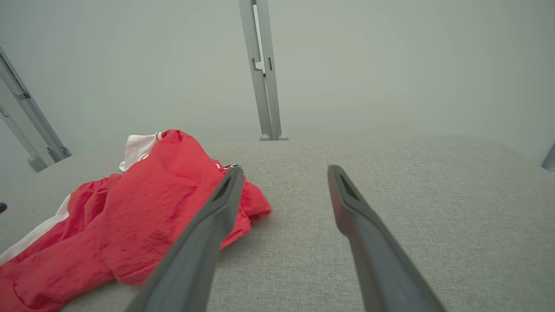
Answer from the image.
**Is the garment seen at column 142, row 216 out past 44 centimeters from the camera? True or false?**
False

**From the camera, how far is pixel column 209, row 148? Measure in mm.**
467

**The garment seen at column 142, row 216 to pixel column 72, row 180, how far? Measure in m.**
0.361

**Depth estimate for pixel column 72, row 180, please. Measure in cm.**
42.1

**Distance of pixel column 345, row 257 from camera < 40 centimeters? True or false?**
True

